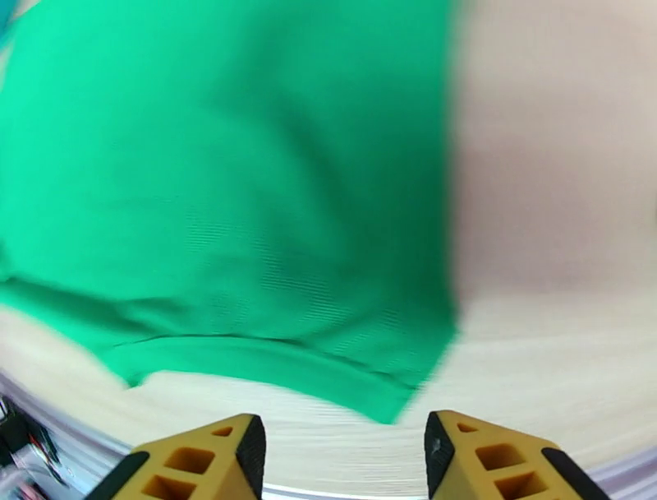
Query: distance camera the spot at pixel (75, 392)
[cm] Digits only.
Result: 22.4
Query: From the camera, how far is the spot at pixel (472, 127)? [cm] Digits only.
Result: 13.2
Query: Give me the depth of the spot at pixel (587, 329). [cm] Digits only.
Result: 13.5
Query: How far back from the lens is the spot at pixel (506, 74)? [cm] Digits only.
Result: 12.4
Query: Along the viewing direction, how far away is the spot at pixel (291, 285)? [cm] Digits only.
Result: 16.0
